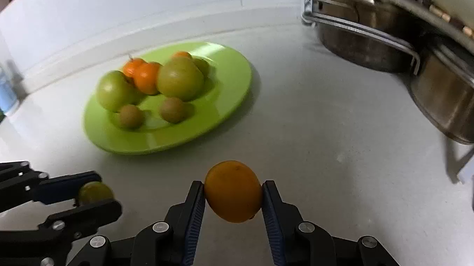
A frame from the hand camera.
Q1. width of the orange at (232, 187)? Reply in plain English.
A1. It measures about 0.029 m.

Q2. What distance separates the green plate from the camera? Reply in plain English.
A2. 0.239 m or so.

